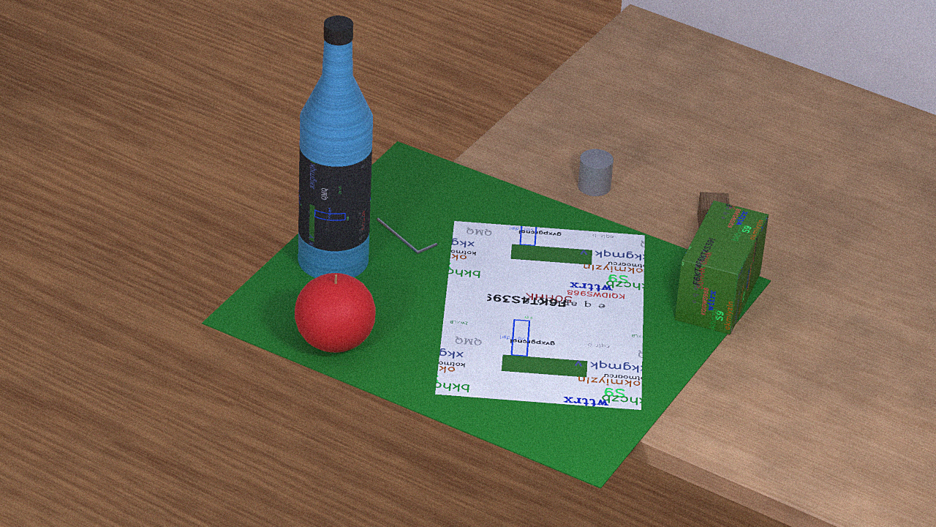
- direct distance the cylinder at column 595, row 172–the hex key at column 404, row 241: 0.24 m.
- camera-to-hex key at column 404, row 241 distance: 3.05 m.
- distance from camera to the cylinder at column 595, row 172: 3.12 m.
